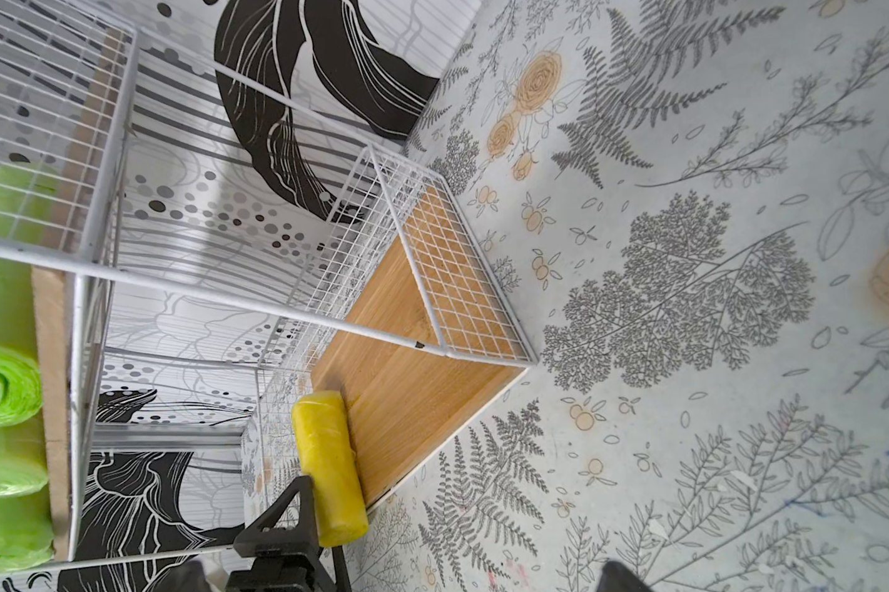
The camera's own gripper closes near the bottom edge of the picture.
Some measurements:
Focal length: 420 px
Is the plain yellow roll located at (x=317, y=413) left or right of the gripper, and by how much? Answer in inches. Roughly is fine.
3 to the left
How far is it, along the gripper's heading, from the fingertips to the plain yellow roll? Answer in inches. Roughly is fine. Just the number.
11
